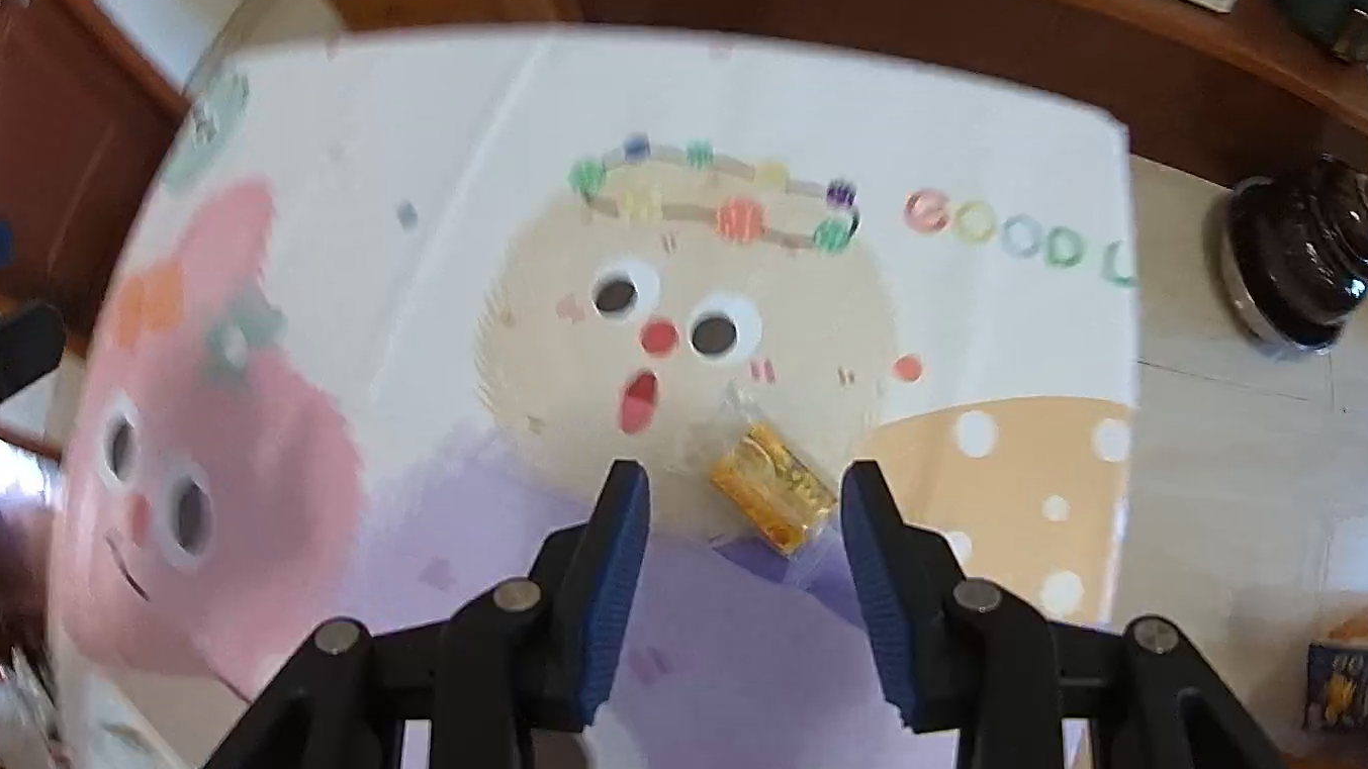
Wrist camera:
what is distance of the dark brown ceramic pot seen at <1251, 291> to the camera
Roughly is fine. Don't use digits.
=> eighty centimetres
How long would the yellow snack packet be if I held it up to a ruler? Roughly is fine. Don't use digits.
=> four centimetres
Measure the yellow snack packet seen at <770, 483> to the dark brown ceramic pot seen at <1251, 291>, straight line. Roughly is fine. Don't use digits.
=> one hundred six centimetres
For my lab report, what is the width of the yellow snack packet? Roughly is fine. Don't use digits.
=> three centimetres
